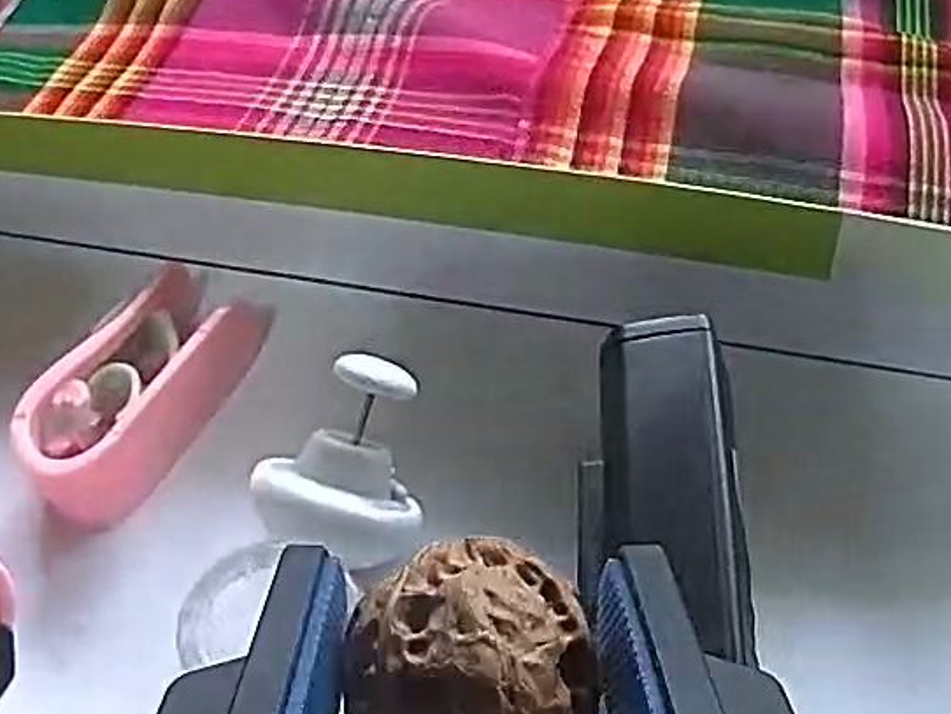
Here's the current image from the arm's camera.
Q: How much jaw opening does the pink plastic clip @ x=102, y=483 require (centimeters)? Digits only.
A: 2.5
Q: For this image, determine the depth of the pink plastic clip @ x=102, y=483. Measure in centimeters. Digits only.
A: 16.5
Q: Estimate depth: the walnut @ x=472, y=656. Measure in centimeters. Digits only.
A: 10.3
